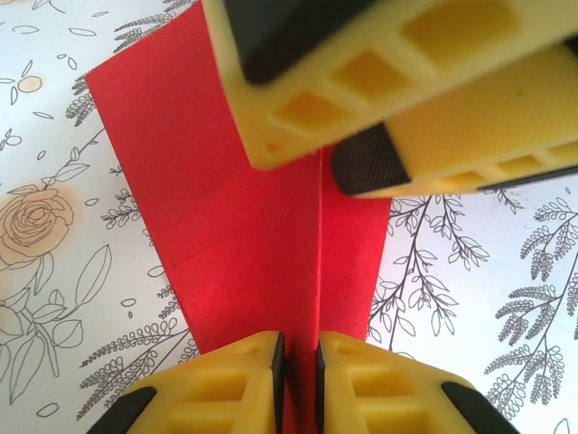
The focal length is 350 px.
For alignment with the red paper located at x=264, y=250, what lateral step should the arm take (centimeters)? A rough figure will do. Use a full sentence.

The TCP must translate sideways to align with the red paper, by 1 cm left.

